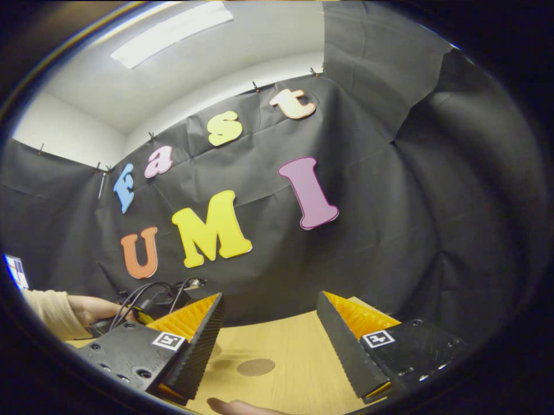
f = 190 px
The distance between the camera and the point at column 255, row 242 comes out to 68.0 cm.
Between the point at column 273, row 244 and the point at column 316, row 88, the one more in the foreground is the point at column 273, row 244.
For the point at column 361, row 308 versus the point at column 233, row 323, closer to the camera is the point at column 361, row 308.
The depth of the point at column 206, row 113 is 97.8 cm.
The point at column 233, row 323 and the point at column 273, row 244 sit about 43.2 cm from each other.
The point at column 233, row 160 lies at roughly 82.4 cm from the camera.
The real-world distance between the point at column 316, row 88 and the point at column 361, row 308 is approximately 112.6 cm.
